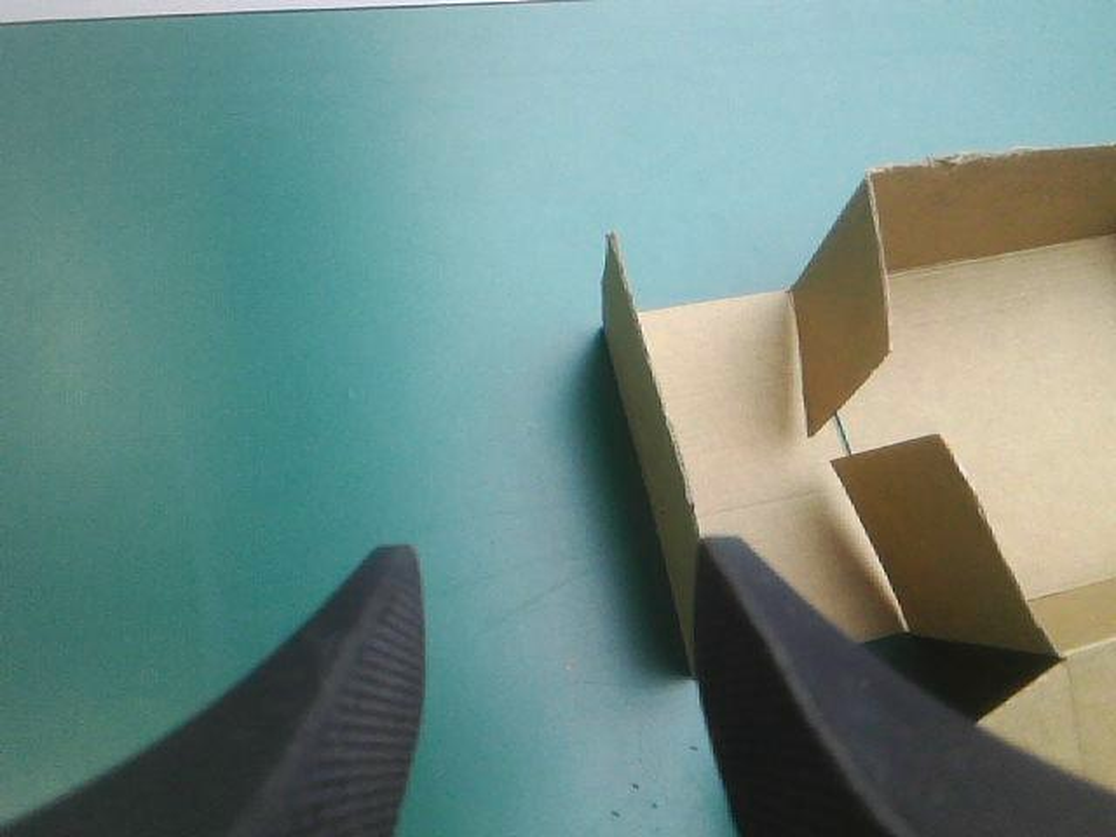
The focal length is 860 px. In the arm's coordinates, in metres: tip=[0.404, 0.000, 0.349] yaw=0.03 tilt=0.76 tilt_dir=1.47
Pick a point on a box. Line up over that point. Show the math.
Box: at (897, 419)
Where the gripper would land: (481, 692)
Error right in the picture ≈ 0.206 m
Error up in the picture ≈ 0.124 m
Picture right, in the arm's axes = (cos(yaw), sin(yaw)) = (cos(0.03), sin(0.03)) = (1.000, 0.030)
Picture up, in the arm's axes = (-sin(yaw), cos(yaw)) = (-0.030, 1.000)
Move = error right × picture right + error up × picture up = 0.206 × (1.000, 0.030) + 0.124 × (-0.030, 1.000) = (0.202, 0.130) m
New position = tip + move = (0.404, 0.000) + (0.202, 0.130) = (0.606, 0.130) m
Length of the move = √(0.202² + 0.130²) = 0.240 m
Lined up before the move (within 0.02 m)? 0.240 ≥ 0.02, so no
